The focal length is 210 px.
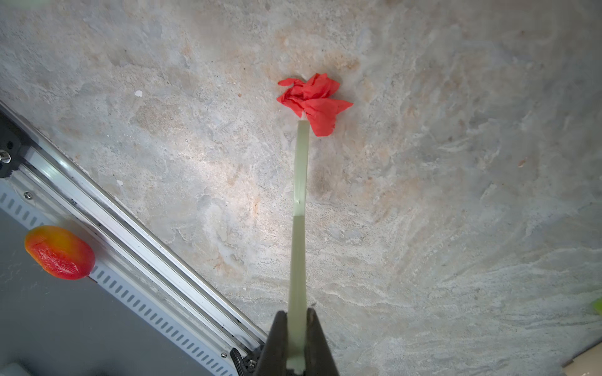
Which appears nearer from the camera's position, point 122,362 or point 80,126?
point 80,126

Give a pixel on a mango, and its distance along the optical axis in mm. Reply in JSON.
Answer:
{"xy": [60, 252], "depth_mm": 264}

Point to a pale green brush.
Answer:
[299,195]

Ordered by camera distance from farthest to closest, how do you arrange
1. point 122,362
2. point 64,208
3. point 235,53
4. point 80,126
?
point 122,362 > point 64,208 > point 80,126 > point 235,53

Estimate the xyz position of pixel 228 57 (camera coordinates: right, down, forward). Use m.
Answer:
(-0.066, -0.146, 0.226)

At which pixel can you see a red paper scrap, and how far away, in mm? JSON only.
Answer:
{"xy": [313, 101], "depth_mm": 214}

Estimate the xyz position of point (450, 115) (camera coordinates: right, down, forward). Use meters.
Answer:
(0.175, -0.090, 0.231)

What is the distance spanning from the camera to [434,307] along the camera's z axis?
1.016 ft

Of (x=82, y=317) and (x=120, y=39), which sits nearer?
(x=120, y=39)

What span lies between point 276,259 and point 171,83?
0.240 meters

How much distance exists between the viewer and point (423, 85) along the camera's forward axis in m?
0.223

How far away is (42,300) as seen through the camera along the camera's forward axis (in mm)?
342

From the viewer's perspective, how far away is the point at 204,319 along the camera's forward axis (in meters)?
0.341

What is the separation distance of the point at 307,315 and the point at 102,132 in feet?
1.045

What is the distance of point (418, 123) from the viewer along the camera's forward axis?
23.5cm

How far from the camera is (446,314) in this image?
0.312 meters

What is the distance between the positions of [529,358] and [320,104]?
0.481 metres

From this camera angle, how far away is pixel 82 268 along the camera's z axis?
0.280 meters

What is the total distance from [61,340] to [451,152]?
2.167 ft

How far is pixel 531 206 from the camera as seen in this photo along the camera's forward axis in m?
0.255
